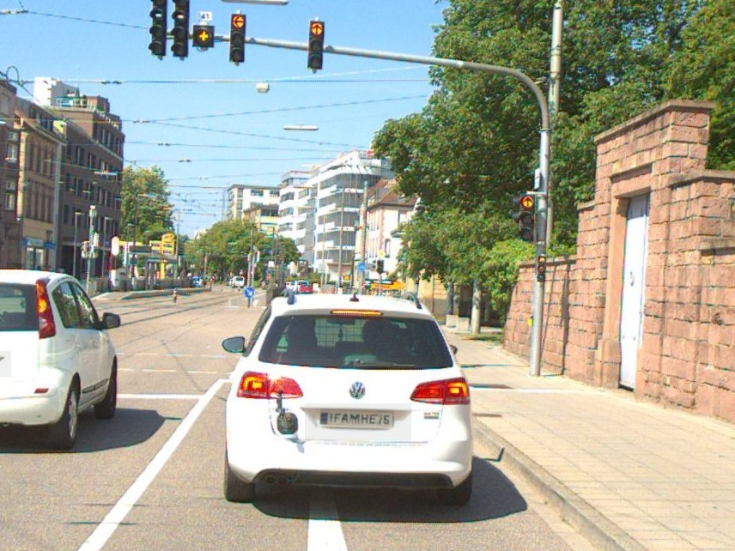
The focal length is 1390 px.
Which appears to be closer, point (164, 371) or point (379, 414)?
point (379, 414)

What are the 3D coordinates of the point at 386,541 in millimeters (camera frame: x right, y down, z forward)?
(121, 1569, 8552)

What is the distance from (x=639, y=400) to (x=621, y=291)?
12.7 ft

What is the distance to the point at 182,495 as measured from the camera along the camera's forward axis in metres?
9.98

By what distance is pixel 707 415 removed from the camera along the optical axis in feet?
53.2

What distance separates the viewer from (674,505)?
932cm

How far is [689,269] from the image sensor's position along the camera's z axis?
17.5m

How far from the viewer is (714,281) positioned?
1662 centimetres

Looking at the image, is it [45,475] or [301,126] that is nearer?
[45,475]

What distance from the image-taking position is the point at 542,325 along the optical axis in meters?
25.5

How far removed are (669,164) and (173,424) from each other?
26.4ft

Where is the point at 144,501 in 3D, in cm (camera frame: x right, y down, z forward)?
(-157, 152, 974)

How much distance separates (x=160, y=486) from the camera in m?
10.4

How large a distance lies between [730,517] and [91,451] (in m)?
5.74

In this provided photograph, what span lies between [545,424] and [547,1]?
23799 millimetres

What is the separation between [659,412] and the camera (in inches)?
643

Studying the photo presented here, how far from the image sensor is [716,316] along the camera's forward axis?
16439 millimetres

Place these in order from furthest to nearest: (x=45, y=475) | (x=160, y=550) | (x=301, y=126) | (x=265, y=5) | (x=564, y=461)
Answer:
(x=301, y=126)
(x=265, y=5)
(x=564, y=461)
(x=45, y=475)
(x=160, y=550)

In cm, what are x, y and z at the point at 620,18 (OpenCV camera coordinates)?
(656, -637, 3621)

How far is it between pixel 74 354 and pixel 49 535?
4.26 metres

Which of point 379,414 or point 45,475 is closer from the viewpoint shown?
point 379,414

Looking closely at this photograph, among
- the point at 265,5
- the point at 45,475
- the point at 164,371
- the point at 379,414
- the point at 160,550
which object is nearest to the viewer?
the point at 160,550

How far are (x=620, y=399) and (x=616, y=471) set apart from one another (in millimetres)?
7916
